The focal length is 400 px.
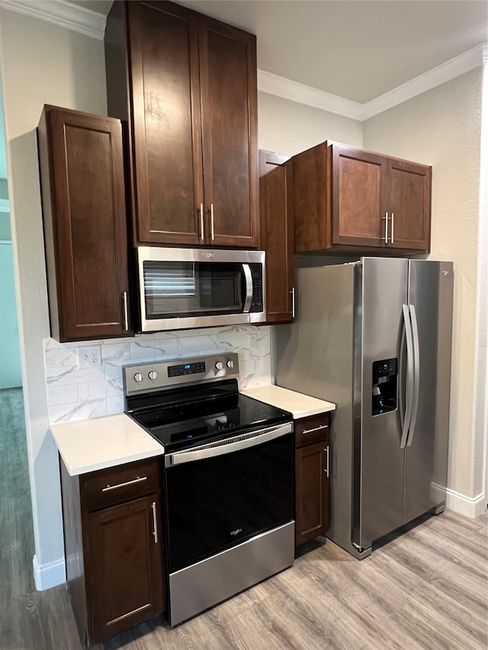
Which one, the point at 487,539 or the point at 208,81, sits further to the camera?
the point at 487,539

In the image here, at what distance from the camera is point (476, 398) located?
8.50 feet

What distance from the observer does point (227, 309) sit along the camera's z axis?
2.16 metres

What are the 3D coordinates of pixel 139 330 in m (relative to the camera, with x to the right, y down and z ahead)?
(-0.50, 0.03, 1.91)

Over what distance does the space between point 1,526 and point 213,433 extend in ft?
5.97

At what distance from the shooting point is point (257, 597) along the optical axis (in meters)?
1.99

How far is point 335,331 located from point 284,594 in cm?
139

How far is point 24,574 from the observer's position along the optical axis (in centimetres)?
217

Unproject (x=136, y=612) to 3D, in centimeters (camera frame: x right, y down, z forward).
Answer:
(-47, 124, 171)

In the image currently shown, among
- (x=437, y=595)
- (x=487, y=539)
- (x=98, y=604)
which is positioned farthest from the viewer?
(x=487, y=539)

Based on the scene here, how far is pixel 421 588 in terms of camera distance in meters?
2.04

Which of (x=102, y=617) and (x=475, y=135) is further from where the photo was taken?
(x=475, y=135)

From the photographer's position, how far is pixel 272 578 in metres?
2.12

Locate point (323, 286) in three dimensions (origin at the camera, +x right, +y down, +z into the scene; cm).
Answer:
(47, -22, 232)

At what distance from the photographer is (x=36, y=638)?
1771 millimetres

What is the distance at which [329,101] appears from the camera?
296cm

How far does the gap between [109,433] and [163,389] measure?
45 cm

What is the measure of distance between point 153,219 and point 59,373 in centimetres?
94

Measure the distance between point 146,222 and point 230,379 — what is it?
115cm

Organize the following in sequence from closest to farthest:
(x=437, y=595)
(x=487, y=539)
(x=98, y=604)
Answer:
1. (x=98, y=604)
2. (x=437, y=595)
3. (x=487, y=539)

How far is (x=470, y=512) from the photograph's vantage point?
2.64 m

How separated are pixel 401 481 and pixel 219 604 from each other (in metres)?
1.24

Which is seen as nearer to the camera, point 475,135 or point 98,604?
point 98,604
